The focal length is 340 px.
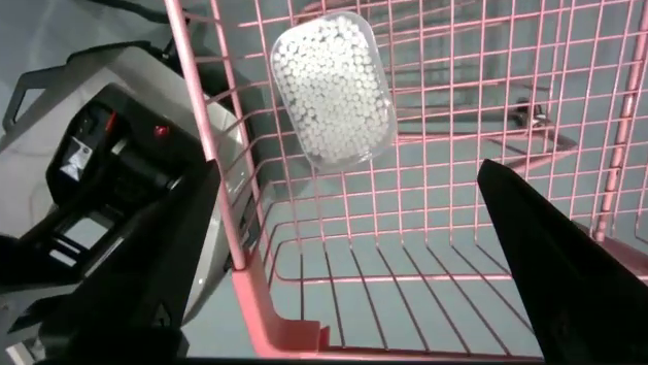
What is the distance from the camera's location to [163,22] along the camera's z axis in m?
0.83

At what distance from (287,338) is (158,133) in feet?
2.01

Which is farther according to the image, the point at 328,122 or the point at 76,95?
the point at 76,95

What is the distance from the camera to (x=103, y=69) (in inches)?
25.99

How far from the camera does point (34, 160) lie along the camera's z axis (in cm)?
75.1

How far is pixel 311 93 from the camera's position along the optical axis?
20.9 centimetres

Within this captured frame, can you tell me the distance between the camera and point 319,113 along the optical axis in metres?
0.21

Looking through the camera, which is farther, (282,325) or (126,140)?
(126,140)

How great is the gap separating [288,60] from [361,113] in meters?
0.06

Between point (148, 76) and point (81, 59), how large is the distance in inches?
5.54

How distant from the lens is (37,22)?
2.842 ft

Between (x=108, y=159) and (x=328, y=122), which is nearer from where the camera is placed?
(x=328, y=122)

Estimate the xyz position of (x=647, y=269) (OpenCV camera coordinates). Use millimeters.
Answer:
(291, 78, 307)

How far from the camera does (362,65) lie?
0.20m

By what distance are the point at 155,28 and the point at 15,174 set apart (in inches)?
18.56

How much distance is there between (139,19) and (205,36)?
16.6 cm

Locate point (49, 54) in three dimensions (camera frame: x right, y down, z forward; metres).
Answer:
(-0.738, -0.346, 0.899)

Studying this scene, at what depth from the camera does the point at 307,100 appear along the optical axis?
212 mm

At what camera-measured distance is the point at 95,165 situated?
76.9 centimetres

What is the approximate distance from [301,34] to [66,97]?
0.72 m

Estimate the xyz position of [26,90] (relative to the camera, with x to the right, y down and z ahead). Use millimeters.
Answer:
(-640, -198, 717)
